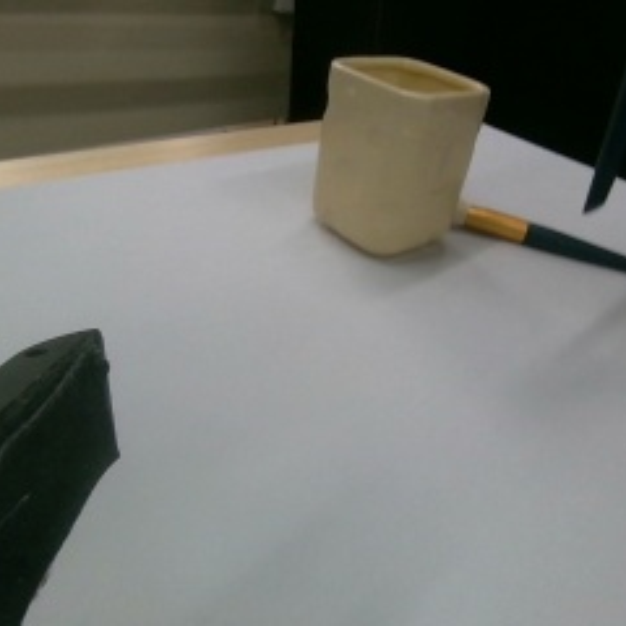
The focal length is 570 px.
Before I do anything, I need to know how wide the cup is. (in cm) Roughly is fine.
Edge to edge, the cup spans 9 centimetres.
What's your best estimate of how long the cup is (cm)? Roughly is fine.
At its longest, the cup measures roughly 14 centimetres.
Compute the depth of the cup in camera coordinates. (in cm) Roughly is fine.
Along the camera's viewing axis, the cup is 32 centimetres out.
